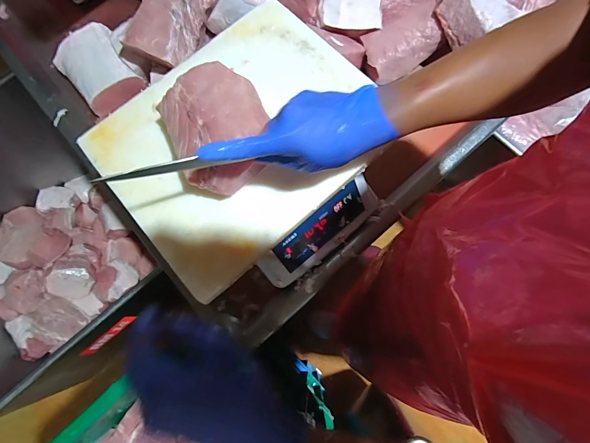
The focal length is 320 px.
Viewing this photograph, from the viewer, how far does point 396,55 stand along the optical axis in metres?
0.611

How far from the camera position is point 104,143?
460 mm

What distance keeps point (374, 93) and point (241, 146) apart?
143 millimetres

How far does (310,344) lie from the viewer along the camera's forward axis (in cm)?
132.3

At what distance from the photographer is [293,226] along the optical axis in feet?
1.371

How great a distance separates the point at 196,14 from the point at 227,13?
0.057 m

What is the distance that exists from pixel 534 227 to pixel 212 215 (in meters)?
0.339

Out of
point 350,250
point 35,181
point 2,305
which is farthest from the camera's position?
point 35,181

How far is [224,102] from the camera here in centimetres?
40.0

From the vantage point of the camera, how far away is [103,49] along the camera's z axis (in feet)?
2.130

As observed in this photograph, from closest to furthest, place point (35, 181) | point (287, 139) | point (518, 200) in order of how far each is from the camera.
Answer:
point (518, 200)
point (287, 139)
point (35, 181)

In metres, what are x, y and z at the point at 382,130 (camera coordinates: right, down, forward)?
(0.087, -0.090, 0.322)

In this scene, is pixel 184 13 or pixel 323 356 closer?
pixel 184 13

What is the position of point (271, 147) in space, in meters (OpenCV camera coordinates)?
(-0.023, -0.073, 0.324)

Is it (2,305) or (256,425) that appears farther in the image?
(2,305)

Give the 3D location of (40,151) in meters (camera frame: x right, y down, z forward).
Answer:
(-0.892, -0.243, 1.137)

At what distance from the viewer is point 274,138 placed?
0.321 metres

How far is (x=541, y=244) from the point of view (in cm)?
17.1

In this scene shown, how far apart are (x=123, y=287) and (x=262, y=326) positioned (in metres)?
0.740

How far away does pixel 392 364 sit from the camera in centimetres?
44.6

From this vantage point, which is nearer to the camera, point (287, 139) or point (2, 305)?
point (287, 139)

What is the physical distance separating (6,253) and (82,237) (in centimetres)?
22.5

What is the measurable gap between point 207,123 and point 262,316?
323mm
